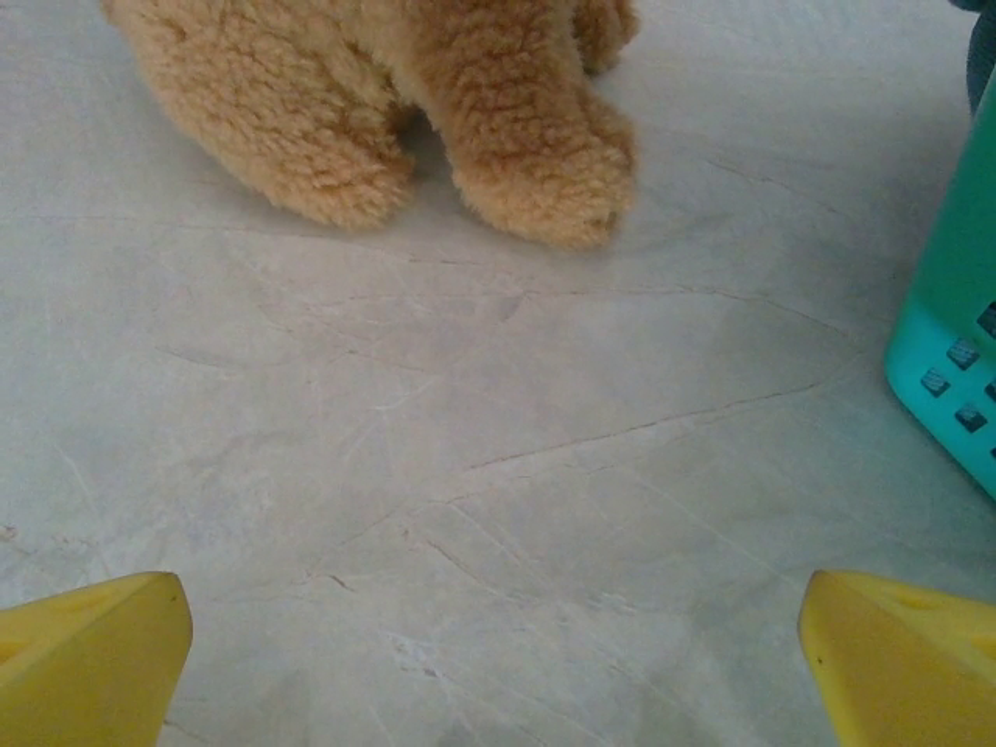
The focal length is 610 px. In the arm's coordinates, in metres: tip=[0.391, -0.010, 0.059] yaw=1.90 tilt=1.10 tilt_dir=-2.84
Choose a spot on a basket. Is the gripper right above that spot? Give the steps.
Basket: at (942, 349)
Spot straight below the gripper: (482, 664)
Offset right in the image: about 0.105 m
Offset up in the image: about 0.060 m
Image right, in the arm's axes = (cos(yaw), sin(yaw)) = (cos(1.90), sin(1.90)) = (-0.323, 0.946)
Image up, in the arm's axes = (-sin(yaw), cos(yaw)) = (-0.946, -0.323)
Move = offset right * image right + offset up * image up = 0.105 * (-0.323, 0.946) + 0.060 * (-0.946, -0.323) = (-0.091, 0.080) m
New position = tip + move = (0.391, -0.010) + (-0.091, 0.080) = (0.300, 0.070) m
Distance to move = sqrt((-0.091)^2 + 0.080^2) = 0.121 m
Lined up (within 0.02 m)? 0.121 >= 0.02, so no
